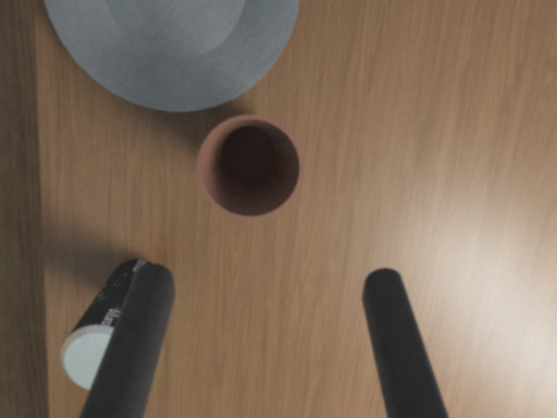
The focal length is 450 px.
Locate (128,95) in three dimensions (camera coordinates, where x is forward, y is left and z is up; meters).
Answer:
(0.385, 0.127, 0.097)

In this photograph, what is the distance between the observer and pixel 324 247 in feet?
1.479

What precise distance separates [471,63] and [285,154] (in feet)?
0.645

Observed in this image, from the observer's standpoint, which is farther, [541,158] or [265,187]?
[541,158]

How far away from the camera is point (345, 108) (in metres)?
0.417

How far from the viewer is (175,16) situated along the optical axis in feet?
1.253

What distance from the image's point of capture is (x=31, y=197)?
3.467ft

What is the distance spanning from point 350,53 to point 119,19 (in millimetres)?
201

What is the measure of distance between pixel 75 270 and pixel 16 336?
842mm

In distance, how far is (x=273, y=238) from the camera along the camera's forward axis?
44.4cm

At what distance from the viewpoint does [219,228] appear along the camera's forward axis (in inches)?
17.19

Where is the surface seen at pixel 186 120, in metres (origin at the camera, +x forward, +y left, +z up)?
(0.408, 0.083, 0.080)

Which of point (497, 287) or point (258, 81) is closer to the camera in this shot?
point (258, 81)

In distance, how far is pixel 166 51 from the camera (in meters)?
0.388

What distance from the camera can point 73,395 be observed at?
1.543 feet

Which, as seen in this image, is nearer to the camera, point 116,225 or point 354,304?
point 116,225

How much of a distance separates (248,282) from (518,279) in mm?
284

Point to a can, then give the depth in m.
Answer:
(97,326), 0.312 m
